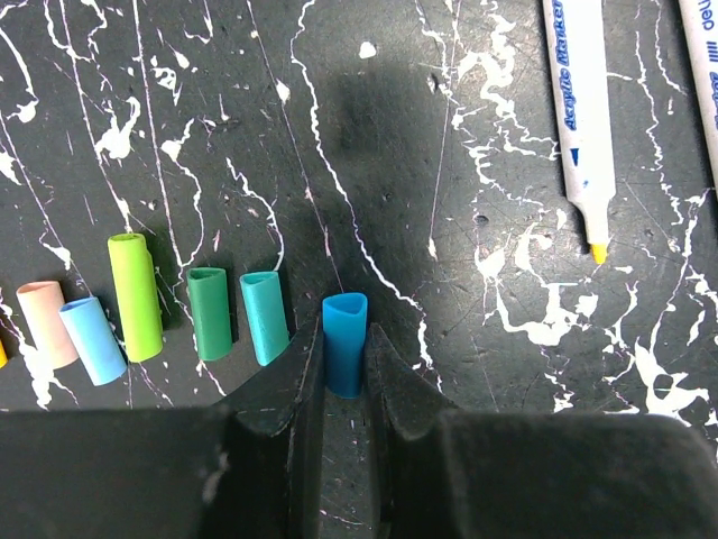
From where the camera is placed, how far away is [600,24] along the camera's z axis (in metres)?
0.110

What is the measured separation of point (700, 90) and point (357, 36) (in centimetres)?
9.2

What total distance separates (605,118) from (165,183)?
130 millimetres

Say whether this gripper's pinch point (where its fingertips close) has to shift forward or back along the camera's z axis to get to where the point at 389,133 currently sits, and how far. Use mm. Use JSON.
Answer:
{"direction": "back", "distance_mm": 20}

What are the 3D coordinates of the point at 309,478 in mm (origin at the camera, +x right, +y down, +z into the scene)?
(-8, 38, 81)

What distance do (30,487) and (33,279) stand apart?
0.514ft

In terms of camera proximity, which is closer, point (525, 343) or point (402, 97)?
point (402, 97)

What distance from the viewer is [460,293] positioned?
0.471 ft

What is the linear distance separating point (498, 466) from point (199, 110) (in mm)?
131

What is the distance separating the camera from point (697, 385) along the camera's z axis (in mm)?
147

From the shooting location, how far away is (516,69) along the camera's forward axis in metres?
0.120

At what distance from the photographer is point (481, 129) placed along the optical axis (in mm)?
126

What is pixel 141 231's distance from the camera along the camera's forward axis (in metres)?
0.147

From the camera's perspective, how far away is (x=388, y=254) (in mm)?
141

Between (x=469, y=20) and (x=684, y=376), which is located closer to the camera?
(x=469, y=20)

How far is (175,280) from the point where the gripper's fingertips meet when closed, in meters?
0.061

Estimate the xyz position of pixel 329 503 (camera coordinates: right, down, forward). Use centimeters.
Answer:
(-0.9, 9.4, 17.9)

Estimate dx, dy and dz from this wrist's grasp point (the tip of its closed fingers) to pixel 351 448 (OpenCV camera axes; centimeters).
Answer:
(0.2, 4.8, 1.9)

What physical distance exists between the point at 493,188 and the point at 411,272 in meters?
0.036

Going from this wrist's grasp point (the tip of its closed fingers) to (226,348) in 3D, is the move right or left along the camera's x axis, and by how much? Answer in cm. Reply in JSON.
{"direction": "left", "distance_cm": 4.1}

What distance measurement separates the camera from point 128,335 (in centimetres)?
14.5

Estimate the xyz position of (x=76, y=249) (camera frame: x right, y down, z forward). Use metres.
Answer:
(-0.095, -0.008, 0.151)

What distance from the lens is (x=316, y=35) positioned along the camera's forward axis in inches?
4.81

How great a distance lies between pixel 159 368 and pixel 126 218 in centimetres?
5.7
